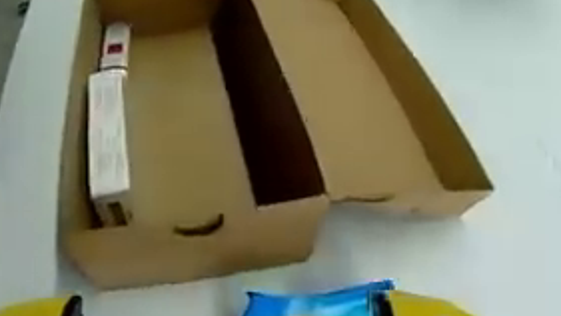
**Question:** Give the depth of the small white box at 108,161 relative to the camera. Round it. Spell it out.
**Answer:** twenty-eight centimetres

